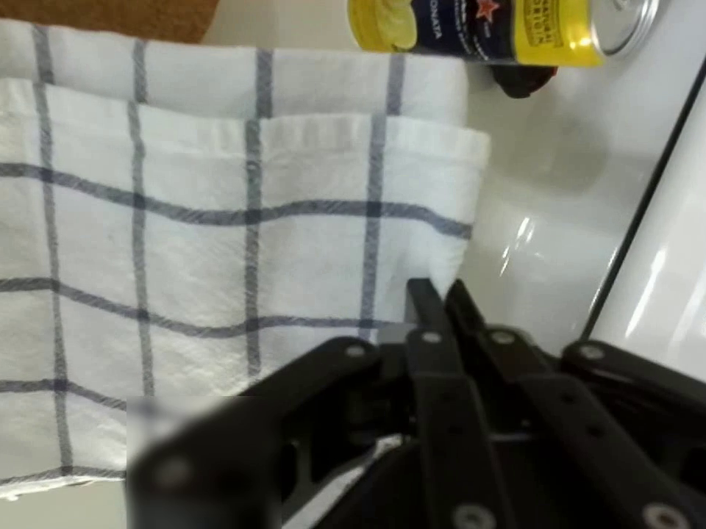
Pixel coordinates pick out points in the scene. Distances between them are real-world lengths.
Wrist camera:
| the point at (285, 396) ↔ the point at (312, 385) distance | 6 millimetres |
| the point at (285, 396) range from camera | 101 millimetres |
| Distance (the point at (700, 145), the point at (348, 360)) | 291 millimetres |
